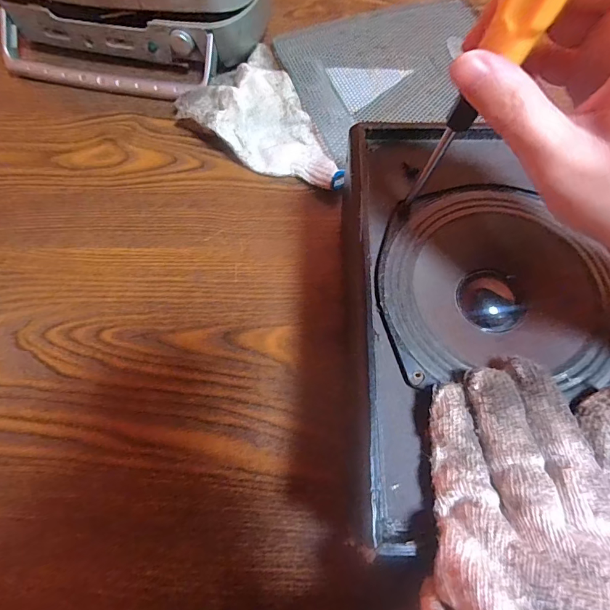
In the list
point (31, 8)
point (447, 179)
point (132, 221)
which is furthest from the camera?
point (31, 8)

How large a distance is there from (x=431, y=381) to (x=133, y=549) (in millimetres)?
210

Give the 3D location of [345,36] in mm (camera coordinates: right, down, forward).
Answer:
(42, -278, 419)

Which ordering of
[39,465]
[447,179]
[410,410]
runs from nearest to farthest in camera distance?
[410,410] < [447,179] < [39,465]

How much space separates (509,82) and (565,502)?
154mm

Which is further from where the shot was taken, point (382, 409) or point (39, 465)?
point (39, 465)

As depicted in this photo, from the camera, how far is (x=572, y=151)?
0.454ft

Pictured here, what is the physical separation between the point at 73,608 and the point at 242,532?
4.05 inches

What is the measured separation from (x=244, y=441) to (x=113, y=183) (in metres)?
0.26

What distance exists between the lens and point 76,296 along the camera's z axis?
317mm

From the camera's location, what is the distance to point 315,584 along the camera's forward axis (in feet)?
0.79

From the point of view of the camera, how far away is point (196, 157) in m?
0.37

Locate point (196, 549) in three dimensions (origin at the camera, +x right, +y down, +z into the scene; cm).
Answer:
(-6.7, 15.1, 25.0)

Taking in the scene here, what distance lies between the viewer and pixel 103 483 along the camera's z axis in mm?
265

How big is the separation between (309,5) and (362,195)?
351 millimetres

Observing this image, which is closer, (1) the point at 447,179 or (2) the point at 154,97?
(1) the point at 447,179

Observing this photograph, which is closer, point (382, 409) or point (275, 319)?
point (382, 409)

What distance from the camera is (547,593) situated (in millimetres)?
135

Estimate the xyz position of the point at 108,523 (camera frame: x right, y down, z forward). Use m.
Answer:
(-0.124, 0.138, 0.257)

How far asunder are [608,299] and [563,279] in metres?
0.02

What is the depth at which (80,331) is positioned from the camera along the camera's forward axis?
306 mm

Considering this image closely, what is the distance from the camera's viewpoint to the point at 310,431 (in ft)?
0.90

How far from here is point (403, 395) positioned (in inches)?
7.80
